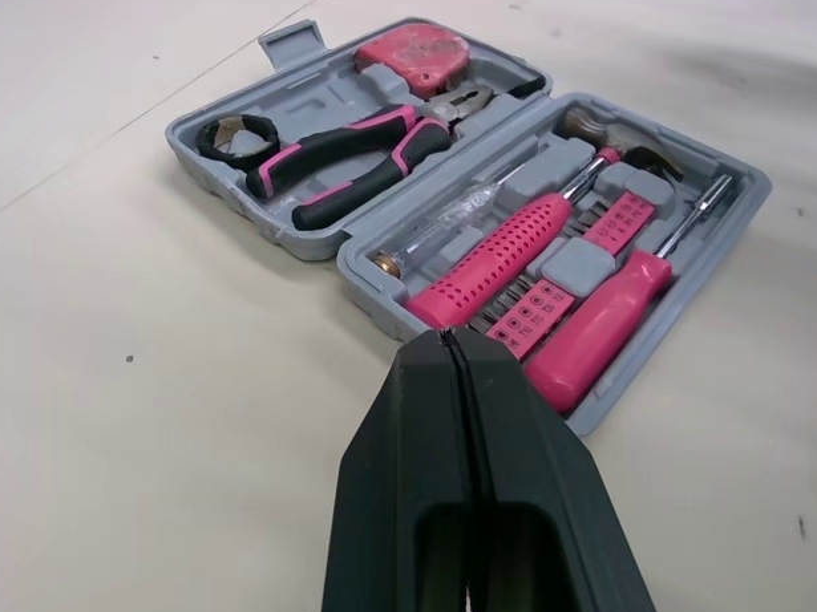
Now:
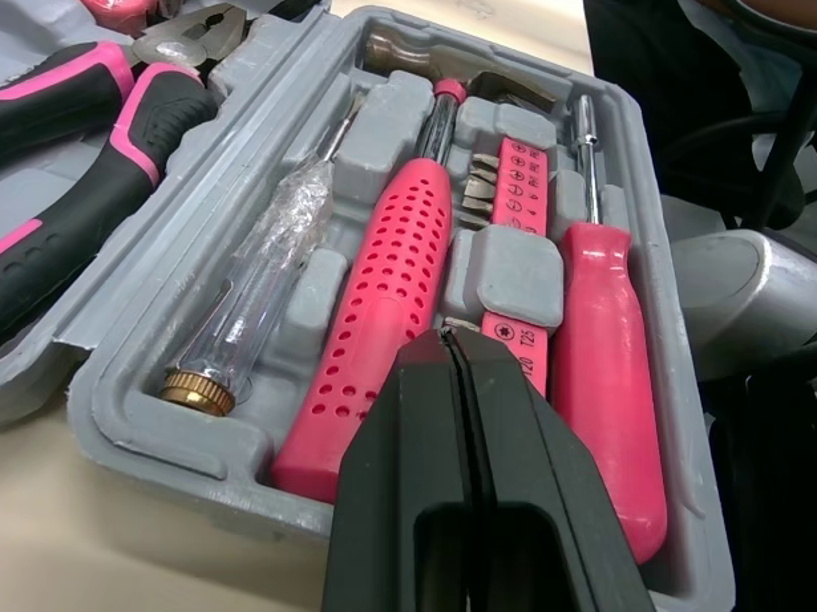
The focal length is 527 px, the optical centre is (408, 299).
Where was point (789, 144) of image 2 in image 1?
out of view
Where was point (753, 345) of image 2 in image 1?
out of view
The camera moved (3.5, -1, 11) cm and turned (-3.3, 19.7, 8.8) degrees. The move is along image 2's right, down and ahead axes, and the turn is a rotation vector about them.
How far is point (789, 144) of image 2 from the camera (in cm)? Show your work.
Match in image 1: out of view, so can't triangulate
Estimated depth ≈ 81.6 cm
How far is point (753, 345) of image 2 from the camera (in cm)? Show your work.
Match in image 1: out of view, so can't triangulate
Estimated depth ≈ 25.9 cm
